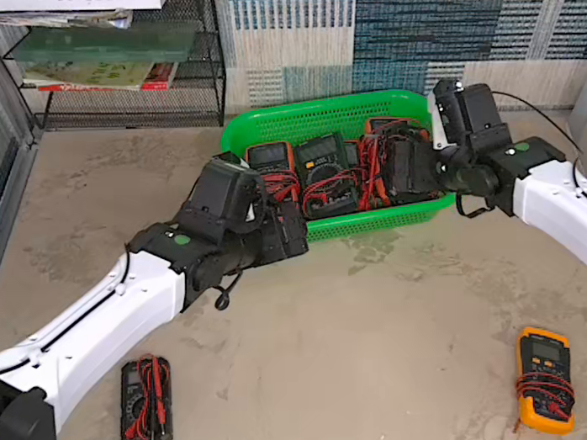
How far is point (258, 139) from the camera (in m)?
1.122
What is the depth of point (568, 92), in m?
1.243
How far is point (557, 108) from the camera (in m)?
1.268
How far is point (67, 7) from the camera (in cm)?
82.1
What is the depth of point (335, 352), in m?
0.941
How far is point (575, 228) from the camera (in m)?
0.592
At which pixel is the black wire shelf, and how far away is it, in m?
(163, 66), 1.066 m
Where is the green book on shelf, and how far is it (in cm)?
(80, 42), 101.0 cm
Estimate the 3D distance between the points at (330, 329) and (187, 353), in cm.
21.4
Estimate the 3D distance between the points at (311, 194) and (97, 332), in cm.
53.6
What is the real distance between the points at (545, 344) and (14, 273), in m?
0.824
